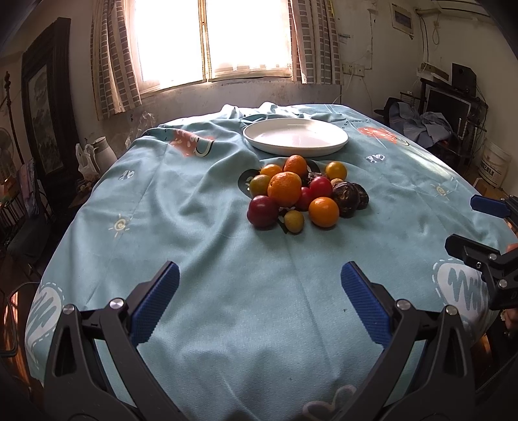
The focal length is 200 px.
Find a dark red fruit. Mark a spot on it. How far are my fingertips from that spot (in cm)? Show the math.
Where the fingertips would meet: at (258, 257), depth ≈ 13.1 cm
Dark red fruit: at (263, 211), depth ≈ 23.7 cm
Ahead = object depth − fingertip depth = 23.7 − 13.1 = 10.6 cm
Right of the fingertips ≈ 0.5 cm
Down from the fingertips ≈ -2.8 cm
Straight-line distance = √(ahead² + right² + down²) = √(10.6² + 0.5² + (-2.8)²) = 11.0 cm
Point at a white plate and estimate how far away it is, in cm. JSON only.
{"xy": [306, 138], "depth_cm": 48.7}
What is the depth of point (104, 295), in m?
0.166
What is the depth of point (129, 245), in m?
0.231
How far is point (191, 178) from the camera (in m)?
0.352
